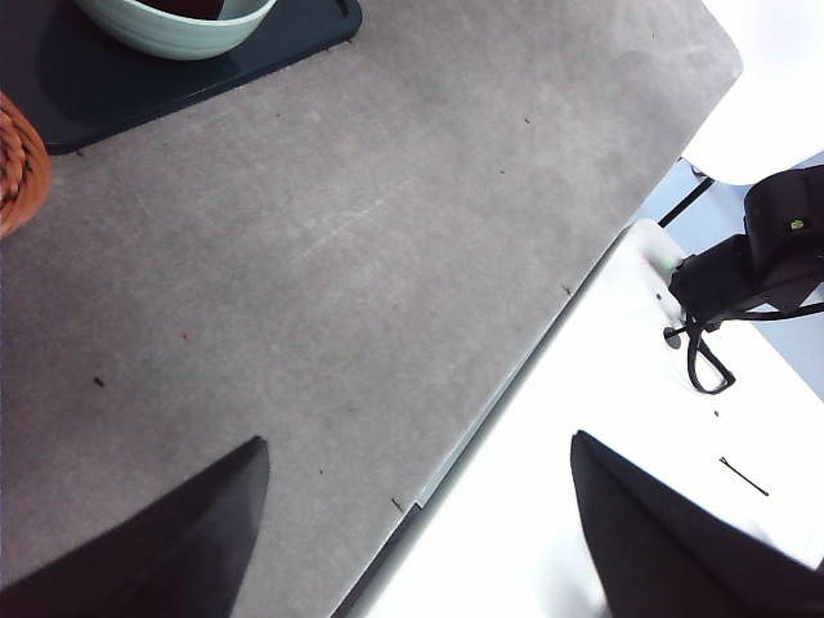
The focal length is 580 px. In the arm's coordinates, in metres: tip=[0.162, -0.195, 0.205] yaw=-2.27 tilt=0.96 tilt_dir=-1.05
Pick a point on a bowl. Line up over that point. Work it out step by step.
Bowl: at (153, 32)
Where the gripper would land: (245, 556)
Offset right in the picture ≈ -0.093 m
Offset up in the picture ≈ 0.238 m
Picture right, in the arm's axes = (cos(yaw), sin(yaw)) = (cos(-2.27), sin(-2.27)) = (-0.644, -0.765)
Picture up, in the arm's axes = (-sin(yaw), cos(yaw)) = (0.765, -0.644)
Move = offset right × picture right + offset up × picture up = -0.093 × (-0.644, -0.765) + 0.238 × (0.765, -0.644) = (0.242, -0.082) m
Target = tip + move = (0.162, -0.195) + (0.242, -0.082) = (0.404, -0.277) m
Distance to move = √(0.242² + (-0.082)²) = 0.256 m
Already lined up (within 0.02 m)? 0.256 ≥ 0.02, so no
